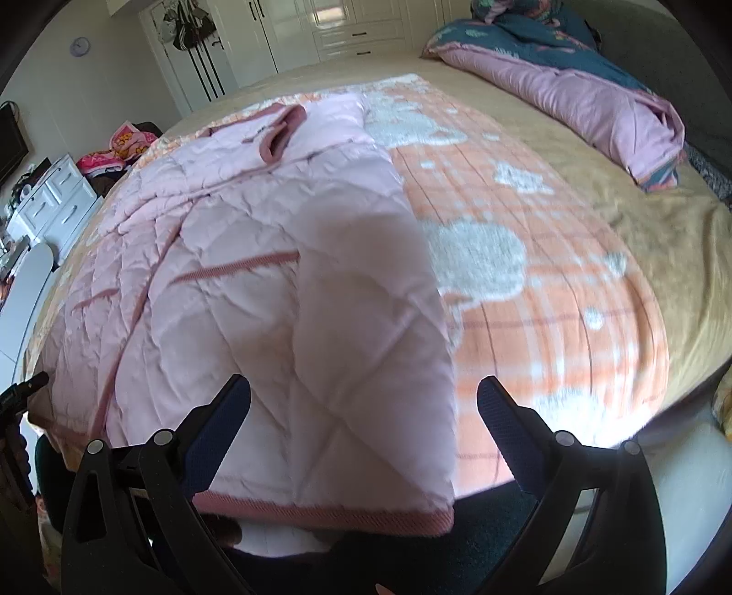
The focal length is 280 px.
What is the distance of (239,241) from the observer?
237 mm

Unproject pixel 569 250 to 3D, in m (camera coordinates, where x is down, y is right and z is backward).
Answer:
(-0.043, 0.174, -0.189)

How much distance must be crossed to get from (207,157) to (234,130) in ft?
0.264

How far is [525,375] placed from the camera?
148 mm

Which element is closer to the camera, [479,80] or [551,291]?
[551,291]

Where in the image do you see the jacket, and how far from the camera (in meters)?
(238, 256), 0.223 meters

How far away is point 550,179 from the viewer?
0.838ft

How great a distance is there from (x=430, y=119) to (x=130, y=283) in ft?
1.656

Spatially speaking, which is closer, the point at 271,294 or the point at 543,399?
the point at 543,399

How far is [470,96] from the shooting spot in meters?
0.481

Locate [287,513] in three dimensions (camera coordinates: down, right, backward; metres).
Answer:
(0.116, -0.041, -0.116)

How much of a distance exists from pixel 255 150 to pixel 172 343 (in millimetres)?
235

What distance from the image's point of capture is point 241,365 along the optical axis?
0.156 metres

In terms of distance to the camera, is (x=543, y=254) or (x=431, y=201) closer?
(x=543, y=254)

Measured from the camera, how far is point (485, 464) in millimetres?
126

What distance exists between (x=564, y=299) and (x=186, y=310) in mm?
290

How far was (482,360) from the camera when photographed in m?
0.159

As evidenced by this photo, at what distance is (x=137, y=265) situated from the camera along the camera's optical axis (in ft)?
0.873
